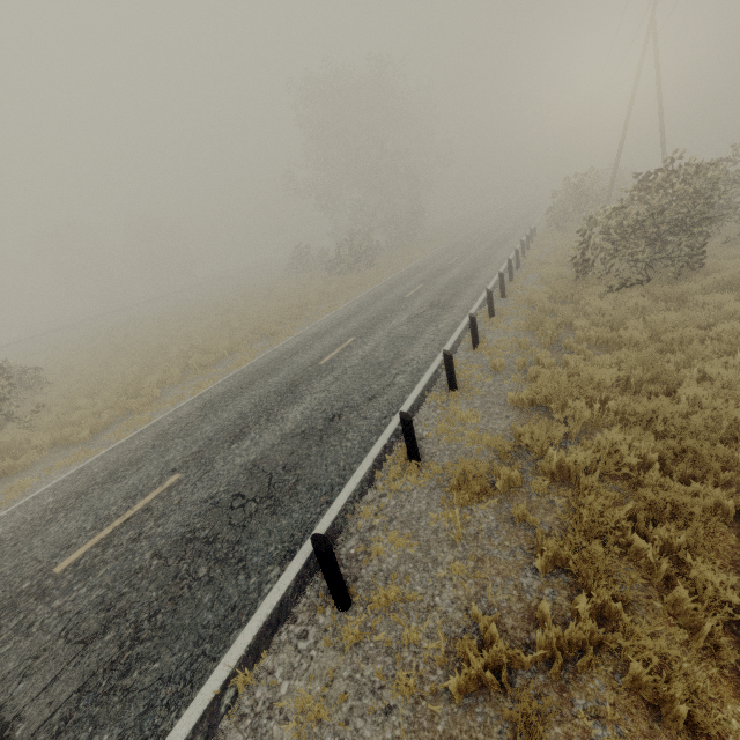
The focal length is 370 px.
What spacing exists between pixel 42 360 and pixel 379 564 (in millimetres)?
27608

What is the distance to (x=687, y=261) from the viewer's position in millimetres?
10875

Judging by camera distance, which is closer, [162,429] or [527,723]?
[527,723]

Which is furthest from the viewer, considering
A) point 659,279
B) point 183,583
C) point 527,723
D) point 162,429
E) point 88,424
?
point 659,279

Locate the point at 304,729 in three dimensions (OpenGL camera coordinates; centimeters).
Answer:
(-59, -325, -335)

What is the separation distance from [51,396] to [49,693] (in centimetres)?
1519

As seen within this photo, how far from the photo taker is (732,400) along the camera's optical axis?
19.0ft

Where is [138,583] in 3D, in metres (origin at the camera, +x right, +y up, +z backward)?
(-3.14, -2.89, -5.02)

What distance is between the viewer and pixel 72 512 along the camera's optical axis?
6.95 metres

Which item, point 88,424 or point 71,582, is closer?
point 71,582

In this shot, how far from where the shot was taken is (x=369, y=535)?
205 inches

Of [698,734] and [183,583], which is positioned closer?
[698,734]

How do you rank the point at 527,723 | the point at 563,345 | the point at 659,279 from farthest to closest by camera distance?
1. the point at 659,279
2. the point at 563,345
3. the point at 527,723

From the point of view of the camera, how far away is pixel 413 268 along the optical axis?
2475 centimetres

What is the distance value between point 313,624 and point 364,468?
2.53 meters

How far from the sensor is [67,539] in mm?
6215

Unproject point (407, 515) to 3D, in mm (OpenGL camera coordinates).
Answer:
(549, -2119, -5402)

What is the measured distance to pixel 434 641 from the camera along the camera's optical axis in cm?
378

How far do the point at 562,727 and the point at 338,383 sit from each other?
7.59 m

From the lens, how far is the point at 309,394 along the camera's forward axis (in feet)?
31.0
